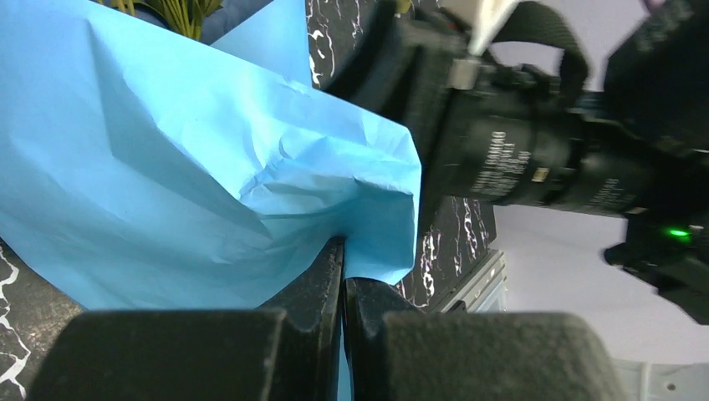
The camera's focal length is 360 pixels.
> How far away does the spot at (675, 344) sit from the point where this was shot? Measure in centimeters. Answer in a sentence.
The distance between the camera and the spot at (675, 344) comes out to 61.1 centimetres.
> How far away does the paper at (167, 167) sit from the point where this was shot? Measure in centimeters. Answer in a sentence.
The distance between the camera and the paper at (167, 167) comes out to 12.2 centimetres.
> How far away does the spot at (582, 18) sit from the point where this was shot? Measure in centimeters. Answer in a sentence.
The distance between the camera and the spot at (582, 18) comes out to 54.7 centimetres.
> How far away does the spot at (251, 99) sit from the point where this was shot? Measure in centimeters. Answer in a sentence.
The distance between the camera and the spot at (251, 99) comes out to 12.0 centimetres.
> How far away does the spot at (532, 183) sit from the point where this was shot? Measure in centimeters. Answer in a sentence.
The distance between the camera and the spot at (532, 183) comes out to 15.7 centimetres.
> How far away does the spot at (145, 102) sit from the point where this was shot? Measure in centimeters. Answer in a sentence.
The distance between the camera and the spot at (145, 102) comes out to 11.4 centimetres.
> Report the depth value at the spot at (171, 321). Measure in centimeters. Answer in a sentence.
From the viewpoint of this photo, the spot at (171, 321) is 3.3 centimetres away.
